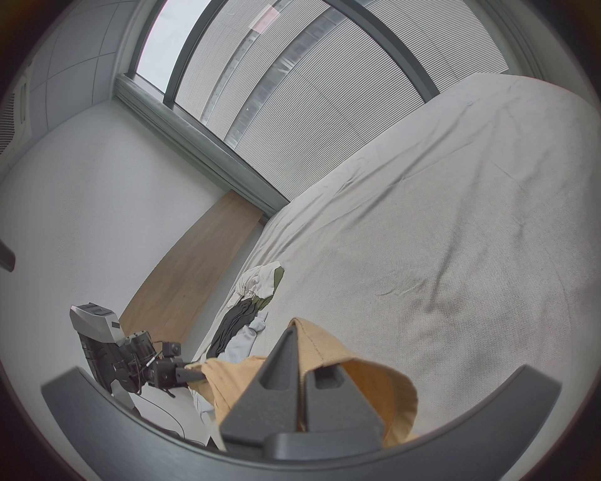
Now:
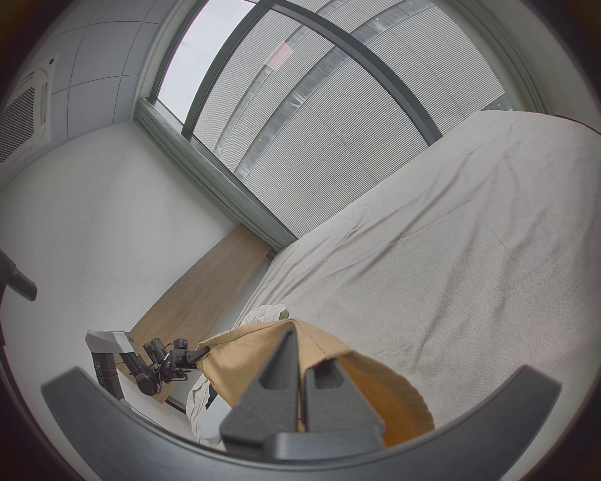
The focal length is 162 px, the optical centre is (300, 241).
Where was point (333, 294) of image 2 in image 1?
[330, 243]
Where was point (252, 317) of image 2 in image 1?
[246, 277]
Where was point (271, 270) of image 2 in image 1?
[264, 234]
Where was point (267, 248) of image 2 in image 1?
[260, 213]
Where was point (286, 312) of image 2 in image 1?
[281, 268]
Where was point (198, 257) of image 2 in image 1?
[189, 226]
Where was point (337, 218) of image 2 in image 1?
[331, 175]
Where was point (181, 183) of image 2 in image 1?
[166, 154]
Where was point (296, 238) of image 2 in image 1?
[289, 201]
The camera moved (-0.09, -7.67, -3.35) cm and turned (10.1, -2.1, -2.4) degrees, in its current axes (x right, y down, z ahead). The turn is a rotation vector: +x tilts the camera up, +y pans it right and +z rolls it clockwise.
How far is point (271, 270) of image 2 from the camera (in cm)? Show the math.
Same point in image 1: (264, 234)
Lens distortion: small
Without the rotation = (264, 234) rotated by (-10.1, 2.1, 2.4) degrees = (270, 261)
Parallax in y = 261 - 270 = -9 px, too small to triangulate
Estimated depth: about 131.7 cm
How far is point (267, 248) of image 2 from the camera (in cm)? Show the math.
Same point in image 1: (260, 213)
Lens distortion: small
Without the rotation = (260, 213) rotated by (-10.1, 2.1, 2.4) degrees = (267, 240)
Parallax in y = 240 - 248 = -8 px, too small to triangulate
Estimated depth: about 157.6 cm
